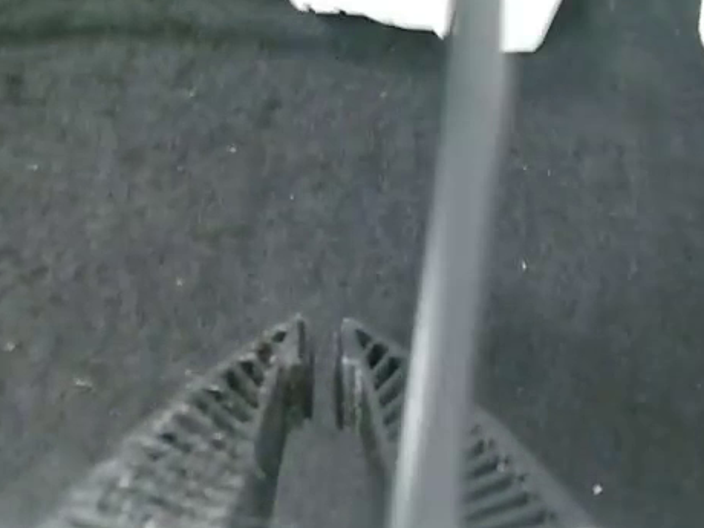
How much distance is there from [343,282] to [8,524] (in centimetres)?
8.4

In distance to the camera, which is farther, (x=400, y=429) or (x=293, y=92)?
(x=293, y=92)

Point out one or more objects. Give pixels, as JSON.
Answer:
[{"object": "black cable", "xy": [450, 241]}]

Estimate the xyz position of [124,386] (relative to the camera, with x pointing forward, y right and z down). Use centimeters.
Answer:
(15.0, -4.8, 2.6)

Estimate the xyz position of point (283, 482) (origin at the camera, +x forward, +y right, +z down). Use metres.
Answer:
(0.145, -0.014, 0.045)

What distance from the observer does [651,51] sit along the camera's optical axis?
0.17 metres

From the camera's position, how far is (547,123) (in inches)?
6.38

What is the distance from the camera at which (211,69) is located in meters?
0.17

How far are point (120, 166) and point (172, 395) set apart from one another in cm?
5.4

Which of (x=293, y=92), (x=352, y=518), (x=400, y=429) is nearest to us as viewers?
(x=400, y=429)

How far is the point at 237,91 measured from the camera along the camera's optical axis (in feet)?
0.54

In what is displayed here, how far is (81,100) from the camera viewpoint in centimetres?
16.5

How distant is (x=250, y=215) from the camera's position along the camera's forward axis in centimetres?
15.8

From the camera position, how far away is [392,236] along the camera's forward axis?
0.16 m

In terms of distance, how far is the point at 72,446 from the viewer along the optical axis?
14.8 centimetres

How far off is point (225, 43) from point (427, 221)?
0.07 metres

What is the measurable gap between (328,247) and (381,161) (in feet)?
0.08

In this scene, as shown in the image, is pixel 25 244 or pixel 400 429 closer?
pixel 400 429
